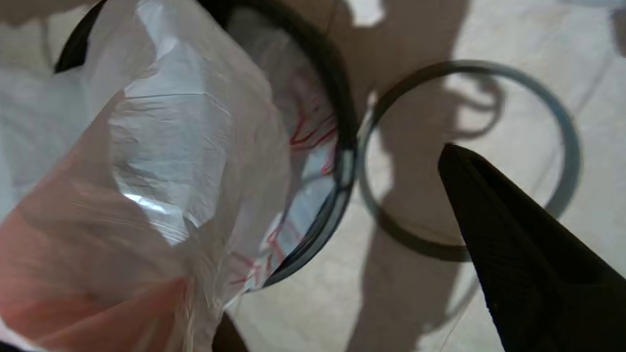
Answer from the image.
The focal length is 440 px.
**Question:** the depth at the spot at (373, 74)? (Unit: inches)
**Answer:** Approximately 22in

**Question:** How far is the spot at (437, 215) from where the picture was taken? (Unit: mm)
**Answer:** Approximately 612mm

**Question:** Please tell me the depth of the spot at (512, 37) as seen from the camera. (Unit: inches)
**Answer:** Approximately 20in

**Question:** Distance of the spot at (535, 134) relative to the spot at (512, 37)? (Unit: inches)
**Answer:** Approximately 5in

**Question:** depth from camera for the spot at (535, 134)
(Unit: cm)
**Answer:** Approximately 55cm

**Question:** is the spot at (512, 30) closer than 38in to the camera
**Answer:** Yes

